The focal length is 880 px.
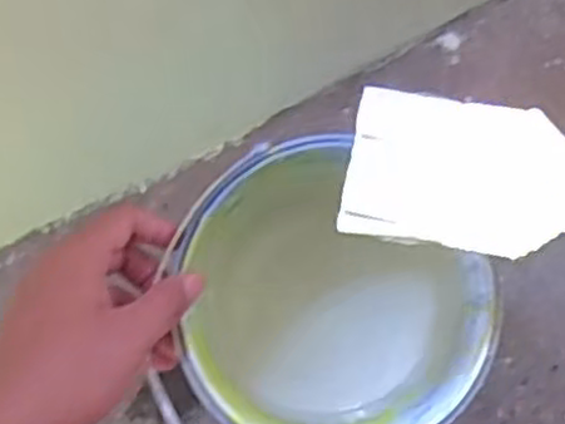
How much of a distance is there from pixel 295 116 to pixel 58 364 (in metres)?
0.347

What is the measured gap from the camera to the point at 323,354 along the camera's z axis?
0.654 metres

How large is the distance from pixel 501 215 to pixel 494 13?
322 mm

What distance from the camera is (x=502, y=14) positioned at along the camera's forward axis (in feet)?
2.216

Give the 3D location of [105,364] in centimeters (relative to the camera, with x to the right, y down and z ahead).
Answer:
(-8.4, 7.3, 42.9)

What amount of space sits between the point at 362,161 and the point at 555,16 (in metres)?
0.330

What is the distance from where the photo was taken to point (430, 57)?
2.254 ft

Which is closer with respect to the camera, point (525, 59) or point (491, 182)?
point (491, 182)

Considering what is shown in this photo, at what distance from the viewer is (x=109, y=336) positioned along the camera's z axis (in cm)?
43.5

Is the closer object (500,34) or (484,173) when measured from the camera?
(484,173)

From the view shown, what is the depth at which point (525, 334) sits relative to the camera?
2.084ft

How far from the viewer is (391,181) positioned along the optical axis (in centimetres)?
41.0

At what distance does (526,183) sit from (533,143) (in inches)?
0.80

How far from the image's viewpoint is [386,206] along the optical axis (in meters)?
0.406

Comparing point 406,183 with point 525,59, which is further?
point 525,59

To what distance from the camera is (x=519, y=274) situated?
640 mm

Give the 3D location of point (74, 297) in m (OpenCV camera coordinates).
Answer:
(-0.098, 0.041, 0.432)

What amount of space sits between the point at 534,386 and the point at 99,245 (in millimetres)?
351

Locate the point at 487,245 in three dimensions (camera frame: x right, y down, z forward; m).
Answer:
(0.095, 0.015, 0.399)

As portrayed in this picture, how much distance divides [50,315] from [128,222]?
0.213 ft

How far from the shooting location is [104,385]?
1.394 feet
